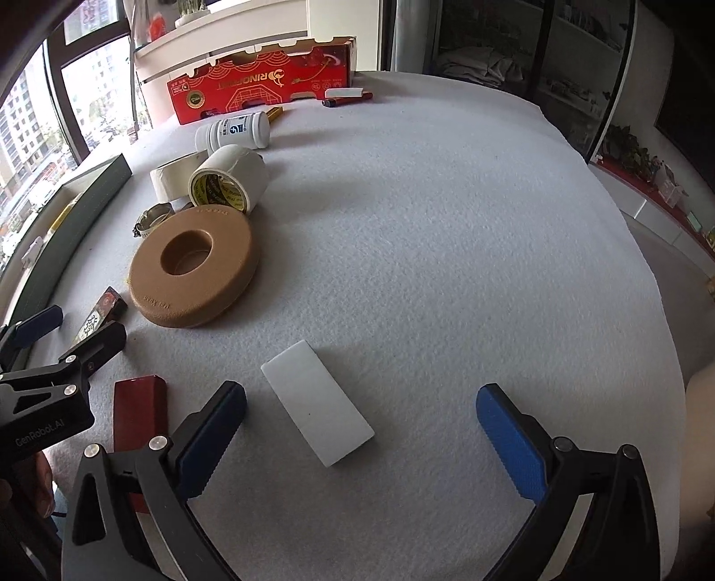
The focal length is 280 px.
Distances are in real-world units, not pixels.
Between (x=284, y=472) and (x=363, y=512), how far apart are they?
0.115ft

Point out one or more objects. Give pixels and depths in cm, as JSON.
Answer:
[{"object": "white block", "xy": [317, 402], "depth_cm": 10.6}]

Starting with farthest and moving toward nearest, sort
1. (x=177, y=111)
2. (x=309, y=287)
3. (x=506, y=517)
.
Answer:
(x=177, y=111) > (x=309, y=287) > (x=506, y=517)

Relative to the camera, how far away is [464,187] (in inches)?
7.45

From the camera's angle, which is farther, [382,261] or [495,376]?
[382,261]

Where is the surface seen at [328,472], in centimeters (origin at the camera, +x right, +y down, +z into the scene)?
(-1.3, 6.5, 9.4)

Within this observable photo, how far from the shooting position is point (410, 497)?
0.289 ft

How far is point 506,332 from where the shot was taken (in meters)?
0.13

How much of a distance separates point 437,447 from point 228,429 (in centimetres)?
8.3

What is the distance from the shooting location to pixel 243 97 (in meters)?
0.29

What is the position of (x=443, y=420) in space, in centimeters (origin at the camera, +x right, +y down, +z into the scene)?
(3.5, 4.8, 10.5)

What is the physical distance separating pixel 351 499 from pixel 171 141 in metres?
0.45

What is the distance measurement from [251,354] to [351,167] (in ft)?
0.53

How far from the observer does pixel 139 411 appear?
3.56 inches

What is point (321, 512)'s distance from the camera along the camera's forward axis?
8.5cm

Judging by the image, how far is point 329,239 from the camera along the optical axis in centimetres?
15.7

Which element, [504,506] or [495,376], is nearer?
[504,506]

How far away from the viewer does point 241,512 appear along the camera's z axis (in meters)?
0.08
